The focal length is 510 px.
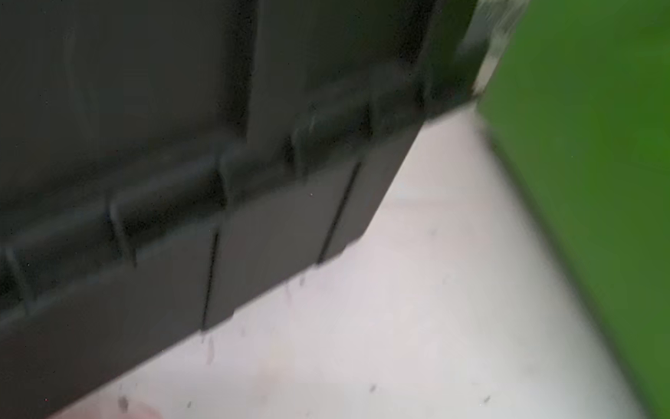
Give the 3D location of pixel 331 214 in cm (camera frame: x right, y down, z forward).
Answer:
(-0.4, 0.3, 22.0)

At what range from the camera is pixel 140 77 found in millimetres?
110

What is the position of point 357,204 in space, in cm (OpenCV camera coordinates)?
(0.7, -0.1, 23.1)

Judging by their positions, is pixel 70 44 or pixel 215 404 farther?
pixel 215 404

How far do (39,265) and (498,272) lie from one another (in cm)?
24.5

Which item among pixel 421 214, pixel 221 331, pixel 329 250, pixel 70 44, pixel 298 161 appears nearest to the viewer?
pixel 70 44

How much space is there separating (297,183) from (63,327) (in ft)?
0.259

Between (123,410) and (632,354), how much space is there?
0.227m

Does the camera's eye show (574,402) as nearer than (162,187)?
No

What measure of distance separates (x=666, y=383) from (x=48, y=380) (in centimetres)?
24.8

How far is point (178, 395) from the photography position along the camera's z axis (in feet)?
0.666

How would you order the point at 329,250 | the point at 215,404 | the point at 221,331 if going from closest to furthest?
the point at 215,404 < the point at 221,331 < the point at 329,250

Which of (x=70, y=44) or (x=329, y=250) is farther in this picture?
(x=329, y=250)

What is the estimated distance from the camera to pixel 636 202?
26.4 cm

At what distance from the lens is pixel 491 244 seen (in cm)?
31.4

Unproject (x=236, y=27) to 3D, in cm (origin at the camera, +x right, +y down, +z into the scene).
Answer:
(-2.4, -3.9, 12.2)

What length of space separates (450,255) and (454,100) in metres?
0.113

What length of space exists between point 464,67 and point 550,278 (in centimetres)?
14.7

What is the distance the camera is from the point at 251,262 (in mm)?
196

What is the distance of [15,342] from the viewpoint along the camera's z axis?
118 mm

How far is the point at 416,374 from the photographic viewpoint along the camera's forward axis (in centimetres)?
24.3

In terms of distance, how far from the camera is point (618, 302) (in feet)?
0.890

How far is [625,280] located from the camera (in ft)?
0.880
